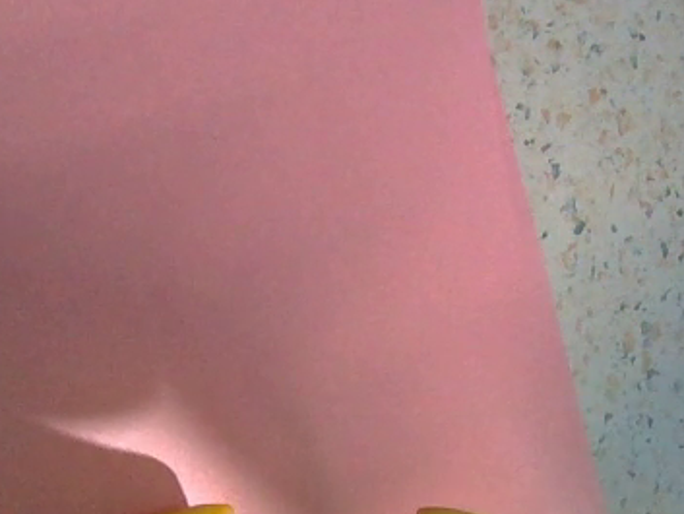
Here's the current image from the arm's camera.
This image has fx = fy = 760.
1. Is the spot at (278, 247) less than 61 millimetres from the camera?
no
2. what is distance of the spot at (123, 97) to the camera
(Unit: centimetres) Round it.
roughly 8 centimetres
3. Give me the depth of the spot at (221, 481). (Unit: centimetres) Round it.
roughly 9 centimetres
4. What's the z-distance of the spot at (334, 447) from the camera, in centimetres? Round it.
roughly 10 centimetres
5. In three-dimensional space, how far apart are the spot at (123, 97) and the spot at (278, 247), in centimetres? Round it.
roughly 3 centimetres
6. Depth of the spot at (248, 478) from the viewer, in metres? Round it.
roughly 0.10 metres
